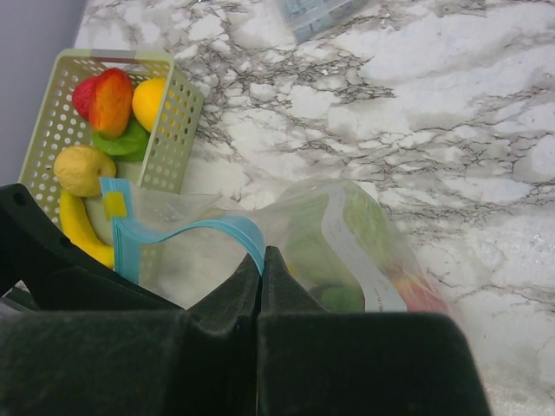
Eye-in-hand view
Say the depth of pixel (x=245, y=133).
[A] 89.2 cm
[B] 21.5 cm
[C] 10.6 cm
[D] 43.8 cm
D
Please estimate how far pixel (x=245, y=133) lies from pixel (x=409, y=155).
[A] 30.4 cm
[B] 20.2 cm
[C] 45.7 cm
B
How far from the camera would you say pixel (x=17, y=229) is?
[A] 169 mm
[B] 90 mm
A
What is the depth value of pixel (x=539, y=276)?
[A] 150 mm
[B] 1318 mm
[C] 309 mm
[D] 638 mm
C
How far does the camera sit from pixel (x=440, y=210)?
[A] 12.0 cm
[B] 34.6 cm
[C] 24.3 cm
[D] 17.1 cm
B
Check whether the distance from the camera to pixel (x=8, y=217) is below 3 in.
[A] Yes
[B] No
B
